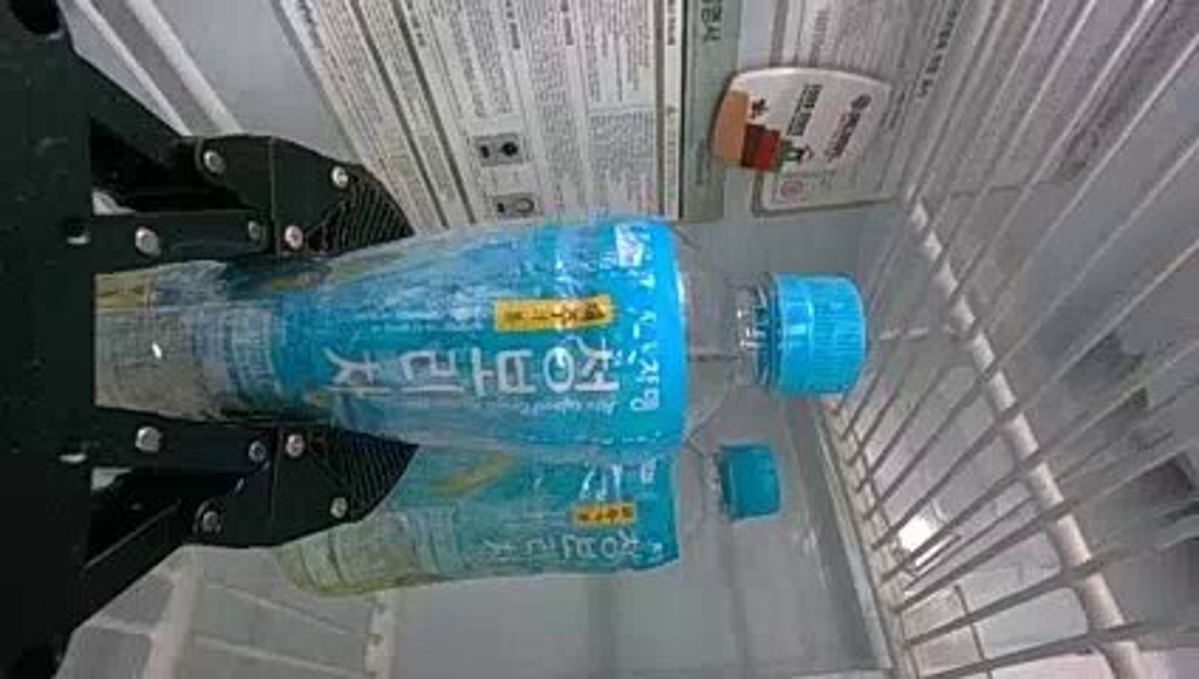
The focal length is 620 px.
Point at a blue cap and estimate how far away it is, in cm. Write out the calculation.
Pixel: (747, 459)
Edge pixels: (746, 446), (753, 516)
Size in the image = sqrt((753 - 746)^2 + (516 - 446)^2) = 70 px
Actual size: about 2.8 cm
Distance = focal length * actual size / size in the image = 620 * 2.8 / 70 = 24.8 cm
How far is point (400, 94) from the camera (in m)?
0.244
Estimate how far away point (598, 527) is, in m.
0.238
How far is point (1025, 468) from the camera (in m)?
0.197
